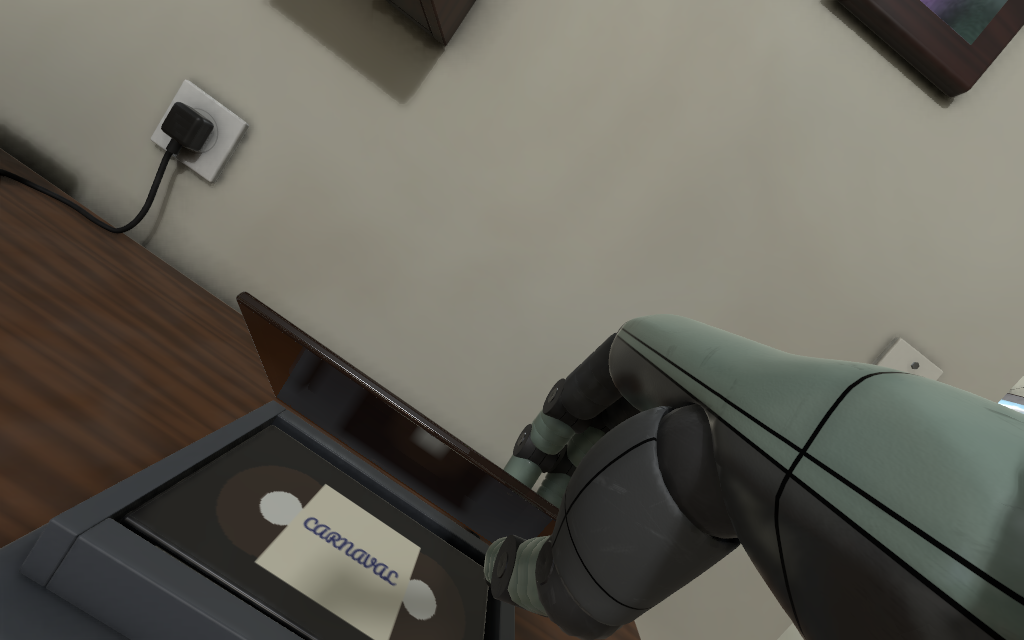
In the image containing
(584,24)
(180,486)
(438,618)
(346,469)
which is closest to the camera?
(180,486)

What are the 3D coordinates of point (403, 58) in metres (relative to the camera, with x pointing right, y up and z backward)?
(-0.127, 0.305, -0.447)

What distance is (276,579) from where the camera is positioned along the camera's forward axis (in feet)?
0.599

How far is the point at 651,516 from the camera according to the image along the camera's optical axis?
83 millimetres

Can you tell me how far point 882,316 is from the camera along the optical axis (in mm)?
482

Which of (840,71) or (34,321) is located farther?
(840,71)

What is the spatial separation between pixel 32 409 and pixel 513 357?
15.37 inches

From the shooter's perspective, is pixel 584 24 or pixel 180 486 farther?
pixel 584 24

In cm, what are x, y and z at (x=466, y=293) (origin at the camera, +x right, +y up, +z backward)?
(-5.7, 3.3, -48.1)

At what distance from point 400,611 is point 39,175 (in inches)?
25.17

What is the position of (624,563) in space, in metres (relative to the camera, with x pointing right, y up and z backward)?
(0.026, -0.056, -0.088)

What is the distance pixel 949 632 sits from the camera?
0.140ft

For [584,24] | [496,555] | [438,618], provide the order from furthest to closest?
1. [584,24]
2. [438,618]
3. [496,555]

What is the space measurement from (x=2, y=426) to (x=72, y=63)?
0.488m

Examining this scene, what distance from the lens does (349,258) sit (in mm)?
477

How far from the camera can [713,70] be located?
44.7cm

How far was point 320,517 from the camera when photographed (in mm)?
227

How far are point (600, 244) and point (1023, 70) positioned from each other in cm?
52.4

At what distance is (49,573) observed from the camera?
0.150m

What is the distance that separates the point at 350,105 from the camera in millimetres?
454

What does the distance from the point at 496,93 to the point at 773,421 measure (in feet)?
1.580

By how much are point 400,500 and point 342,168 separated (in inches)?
15.13

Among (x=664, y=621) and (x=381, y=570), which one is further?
(x=664, y=621)
